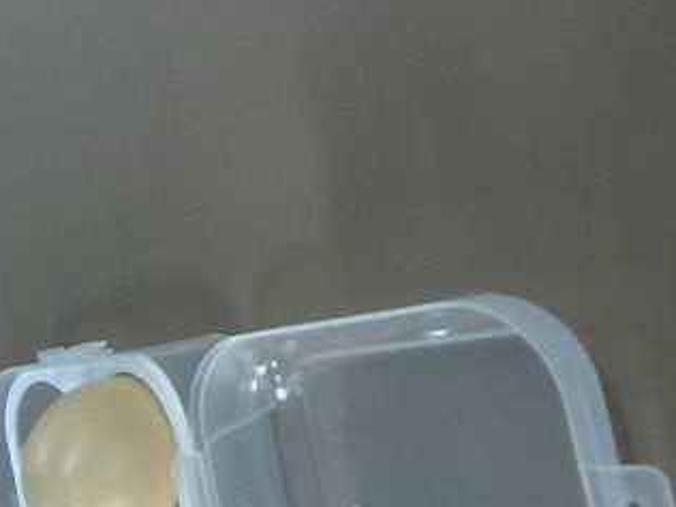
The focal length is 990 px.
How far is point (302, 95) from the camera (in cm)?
25.9
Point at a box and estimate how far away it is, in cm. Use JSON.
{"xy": [411, 505], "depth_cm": 24.2}
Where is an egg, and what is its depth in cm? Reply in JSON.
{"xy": [99, 456], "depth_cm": 24.5}
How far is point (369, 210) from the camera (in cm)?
24.7
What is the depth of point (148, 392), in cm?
25.8
